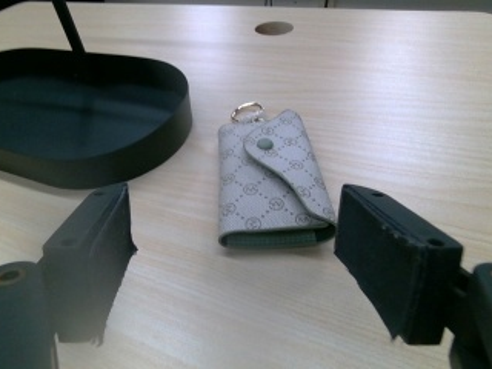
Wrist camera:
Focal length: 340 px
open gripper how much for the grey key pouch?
6.3 cm.
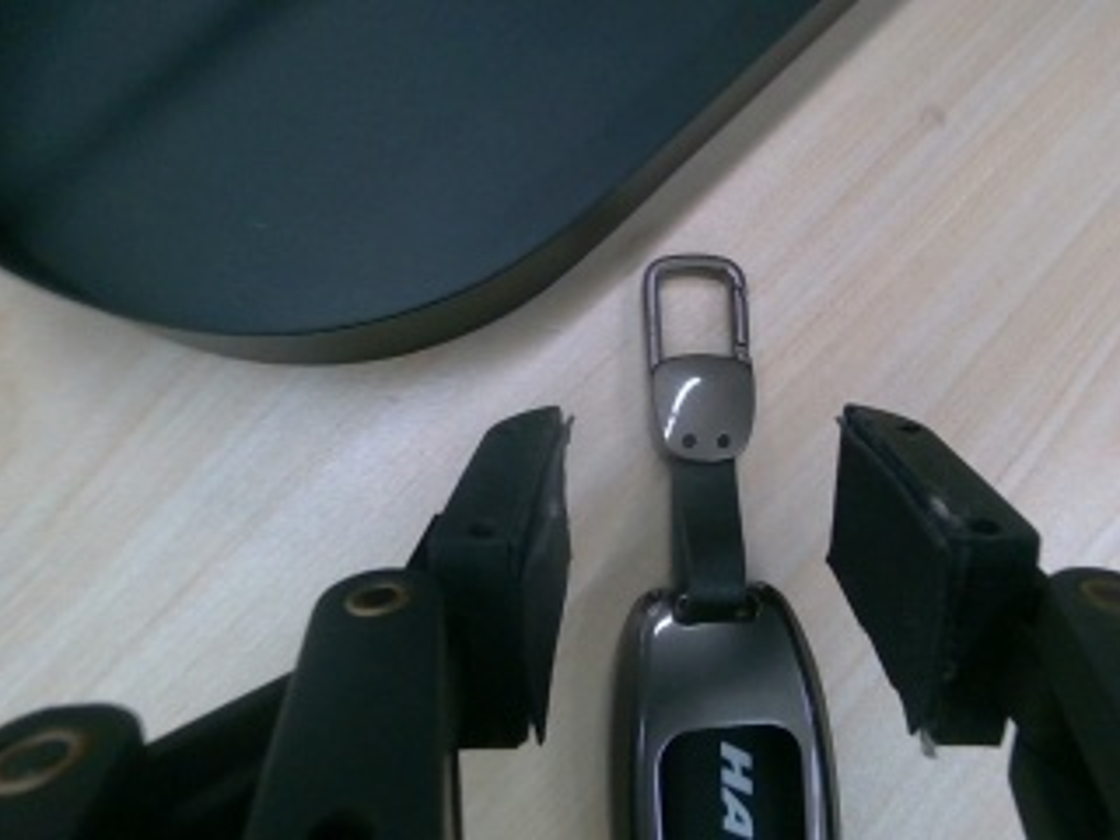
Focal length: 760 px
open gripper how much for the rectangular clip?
2.1 cm.
